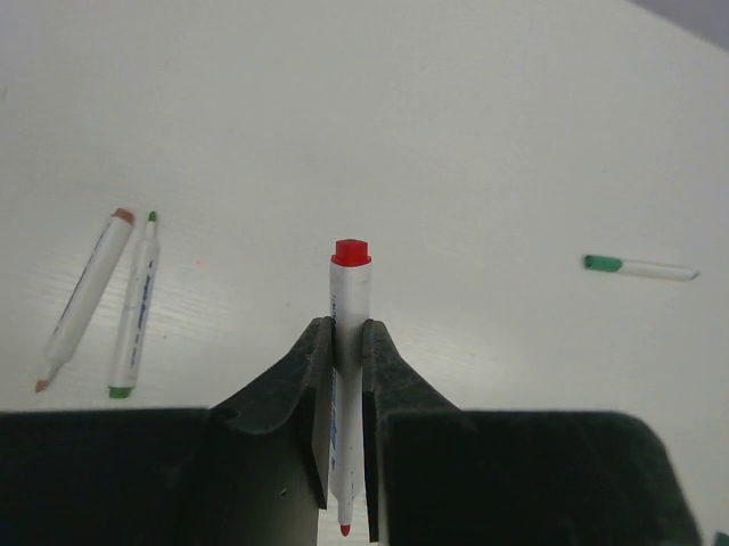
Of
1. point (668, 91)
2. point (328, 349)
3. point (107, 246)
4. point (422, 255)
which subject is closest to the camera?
point (328, 349)

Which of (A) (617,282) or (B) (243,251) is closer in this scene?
(B) (243,251)

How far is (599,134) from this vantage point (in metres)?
0.40

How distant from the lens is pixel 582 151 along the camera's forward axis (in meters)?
0.39

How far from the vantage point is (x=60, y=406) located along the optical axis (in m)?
0.25

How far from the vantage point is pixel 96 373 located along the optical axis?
0.26 meters

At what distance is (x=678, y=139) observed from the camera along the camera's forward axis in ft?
1.42

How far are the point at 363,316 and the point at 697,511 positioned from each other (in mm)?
412

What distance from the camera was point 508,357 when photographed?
1.118ft

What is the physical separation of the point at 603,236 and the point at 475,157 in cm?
13.6

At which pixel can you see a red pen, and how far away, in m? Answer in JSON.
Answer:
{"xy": [351, 302], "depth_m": 0.137}

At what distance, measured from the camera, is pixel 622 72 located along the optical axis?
42.2 centimetres

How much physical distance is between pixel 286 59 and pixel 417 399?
30.6cm

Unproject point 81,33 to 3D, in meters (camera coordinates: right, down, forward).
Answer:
(-0.181, -0.156, 0.279)

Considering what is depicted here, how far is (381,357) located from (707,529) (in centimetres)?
43.8

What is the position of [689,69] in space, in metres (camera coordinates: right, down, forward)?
(0.330, -0.215, 0.452)

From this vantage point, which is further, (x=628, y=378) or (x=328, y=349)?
(x=628, y=378)

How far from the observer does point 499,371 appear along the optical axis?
0.34 meters
